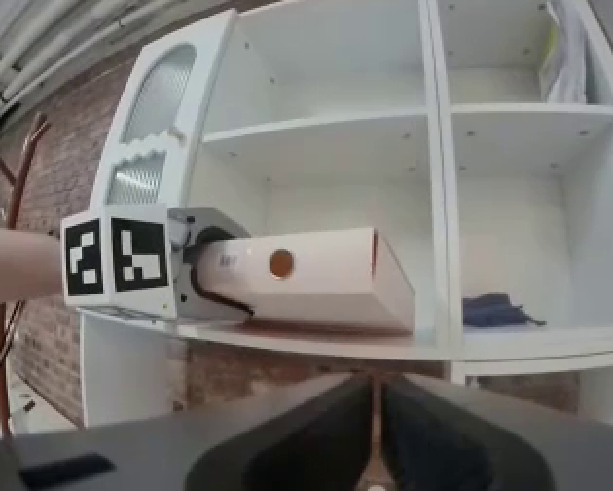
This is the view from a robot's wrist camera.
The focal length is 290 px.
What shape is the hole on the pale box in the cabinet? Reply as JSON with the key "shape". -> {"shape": "round"}
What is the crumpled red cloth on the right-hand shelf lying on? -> The cloth is dark blue rather than red, and it lies on a white shelf.
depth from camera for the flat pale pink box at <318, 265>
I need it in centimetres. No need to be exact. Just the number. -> 27
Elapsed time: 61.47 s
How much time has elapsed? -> The elapsed time is 61.47 s.
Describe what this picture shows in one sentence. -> A hand-held gripper with black-and-white square markers is at a pale box on a white shelving unit, with a brick wall behind and another gripper's dark jaws at the bottom edge.
